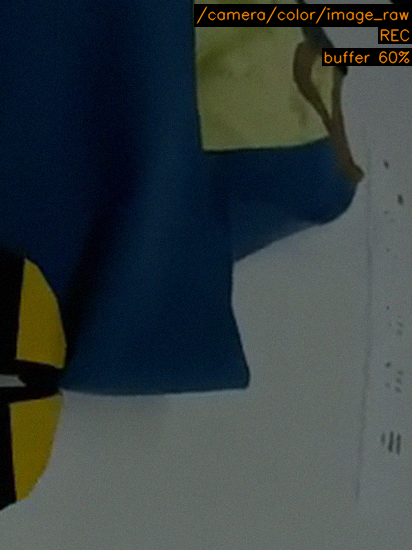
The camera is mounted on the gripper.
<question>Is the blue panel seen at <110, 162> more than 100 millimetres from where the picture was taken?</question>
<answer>yes</answer>
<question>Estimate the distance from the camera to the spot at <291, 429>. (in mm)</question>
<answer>Measured from the camera, the spot at <291, 429> is 199 millimetres away.</answer>
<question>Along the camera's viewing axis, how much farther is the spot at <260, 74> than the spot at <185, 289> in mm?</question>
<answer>Subtracting the depth of the spot at <185, 289> from that of the spot at <260, 74> gives 96 millimetres.</answer>
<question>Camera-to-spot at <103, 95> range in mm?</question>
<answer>Along the camera's viewing axis, the spot at <103, 95> is 150 millimetres out.</answer>
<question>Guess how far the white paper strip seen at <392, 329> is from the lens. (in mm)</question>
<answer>From the viewpoint of this photo, the white paper strip seen at <392, 329> is 280 millimetres away.</answer>
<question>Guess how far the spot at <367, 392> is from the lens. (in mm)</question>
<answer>The distance between the camera and the spot at <367, 392> comes out to 243 millimetres.</answer>
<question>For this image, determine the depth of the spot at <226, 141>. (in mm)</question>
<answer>The distance between the lens and the spot at <226, 141> is 206 millimetres.</answer>
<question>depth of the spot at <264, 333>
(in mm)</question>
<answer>The distance from the camera to the spot at <264, 333> is 206 millimetres.</answer>
